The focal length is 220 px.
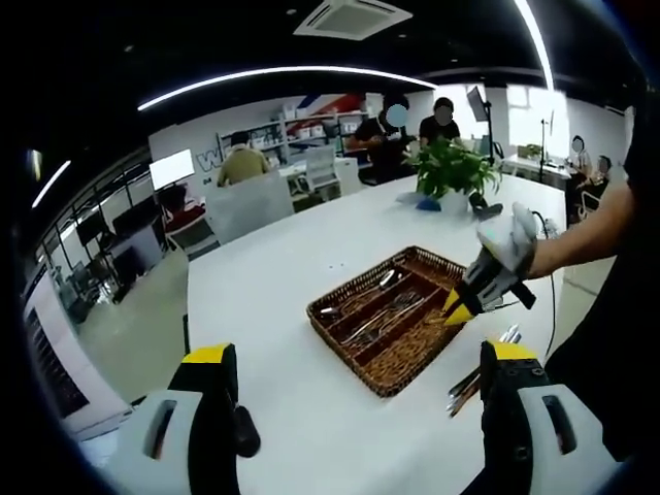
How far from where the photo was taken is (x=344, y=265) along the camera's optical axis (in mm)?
655

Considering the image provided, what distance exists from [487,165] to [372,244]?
58.2cm

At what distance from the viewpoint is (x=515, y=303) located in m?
0.407

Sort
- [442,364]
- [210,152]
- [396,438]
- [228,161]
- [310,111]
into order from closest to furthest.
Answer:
[396,438]
[442,364]
[228,161]
[210,152]
[310,111]

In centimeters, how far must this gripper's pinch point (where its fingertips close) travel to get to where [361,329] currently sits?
32.6

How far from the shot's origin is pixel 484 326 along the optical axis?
0.380 m

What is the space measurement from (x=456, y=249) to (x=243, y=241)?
88.4 centimetres

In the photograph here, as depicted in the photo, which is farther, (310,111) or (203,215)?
(310,111)

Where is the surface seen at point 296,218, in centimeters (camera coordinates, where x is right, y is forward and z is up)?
(-28.4, 108.9, 18.6)

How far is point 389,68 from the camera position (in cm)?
374.4

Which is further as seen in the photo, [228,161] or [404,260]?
[228,161]

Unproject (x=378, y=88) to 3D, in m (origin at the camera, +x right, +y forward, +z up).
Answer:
(0.757, 4.792, 4.644)

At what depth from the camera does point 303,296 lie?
553mm

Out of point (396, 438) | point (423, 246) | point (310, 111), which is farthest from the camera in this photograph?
point (310, 111)

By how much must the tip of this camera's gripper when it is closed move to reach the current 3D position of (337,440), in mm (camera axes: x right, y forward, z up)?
(-19, 116, -230)

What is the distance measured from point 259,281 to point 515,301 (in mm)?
721

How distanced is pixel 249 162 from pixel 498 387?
94.47 inches

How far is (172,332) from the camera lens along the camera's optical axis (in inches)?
58.19

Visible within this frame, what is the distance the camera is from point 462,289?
298mm

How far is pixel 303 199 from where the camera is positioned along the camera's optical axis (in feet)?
9.865

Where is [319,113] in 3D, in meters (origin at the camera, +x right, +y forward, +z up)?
(-0.825, 4.658, 3.541)

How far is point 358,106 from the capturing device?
16.412 ft

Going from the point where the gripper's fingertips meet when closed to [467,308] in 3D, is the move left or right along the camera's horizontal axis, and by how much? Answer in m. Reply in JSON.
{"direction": "right", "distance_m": 0.170}

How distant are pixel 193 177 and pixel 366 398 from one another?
213.56 inches

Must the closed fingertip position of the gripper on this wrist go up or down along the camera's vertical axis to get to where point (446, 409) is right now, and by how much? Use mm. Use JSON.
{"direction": "down", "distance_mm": 194}

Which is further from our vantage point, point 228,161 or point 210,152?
point 210,152

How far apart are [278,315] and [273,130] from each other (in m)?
5.231
